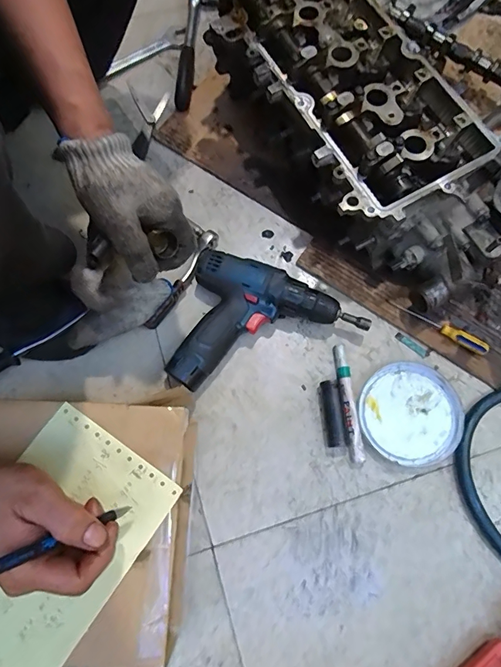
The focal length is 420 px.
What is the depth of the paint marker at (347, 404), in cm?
50.2
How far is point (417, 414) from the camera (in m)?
0.50
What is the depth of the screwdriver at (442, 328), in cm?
52.8
